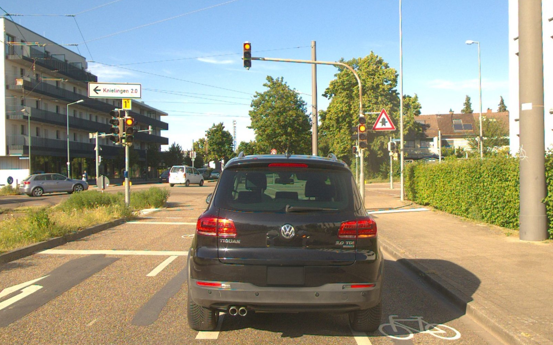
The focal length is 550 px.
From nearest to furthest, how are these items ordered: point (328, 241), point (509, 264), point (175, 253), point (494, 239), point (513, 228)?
1. point (328, 241)
2. point (509, 264)
3. point (175, 253)
4. point (494, 239)
5. point (513, 228)

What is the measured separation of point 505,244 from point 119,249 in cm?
723

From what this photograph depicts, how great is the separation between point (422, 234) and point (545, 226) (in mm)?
2582

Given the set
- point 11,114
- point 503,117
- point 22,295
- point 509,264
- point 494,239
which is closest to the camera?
point 22,295

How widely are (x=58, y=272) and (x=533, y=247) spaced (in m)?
7.84

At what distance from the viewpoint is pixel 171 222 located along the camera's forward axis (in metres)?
15.9

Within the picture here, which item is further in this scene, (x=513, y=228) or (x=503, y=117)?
(x=503, y=117)

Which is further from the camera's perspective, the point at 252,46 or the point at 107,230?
the point at 252,46

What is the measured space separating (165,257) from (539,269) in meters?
5.97

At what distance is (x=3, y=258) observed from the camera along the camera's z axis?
8.98m

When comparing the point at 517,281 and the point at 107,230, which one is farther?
the point at 107,230

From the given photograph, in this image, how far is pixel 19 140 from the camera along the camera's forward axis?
193ft

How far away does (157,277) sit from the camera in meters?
8.00

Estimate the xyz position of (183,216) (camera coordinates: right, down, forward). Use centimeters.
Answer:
(-304, 136, 1821)

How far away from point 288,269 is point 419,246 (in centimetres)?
643

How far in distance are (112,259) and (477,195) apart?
971cm

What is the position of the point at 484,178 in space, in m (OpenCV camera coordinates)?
(5.35, 0.16, 14.04)

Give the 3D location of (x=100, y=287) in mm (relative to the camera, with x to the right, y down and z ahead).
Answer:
(-2262, 1410, 7244)

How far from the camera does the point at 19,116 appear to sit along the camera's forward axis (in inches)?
2329

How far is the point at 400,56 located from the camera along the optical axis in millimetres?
23399

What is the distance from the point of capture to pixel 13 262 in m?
9.03

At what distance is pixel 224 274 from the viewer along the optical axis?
4702mm

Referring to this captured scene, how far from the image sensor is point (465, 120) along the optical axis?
243ft
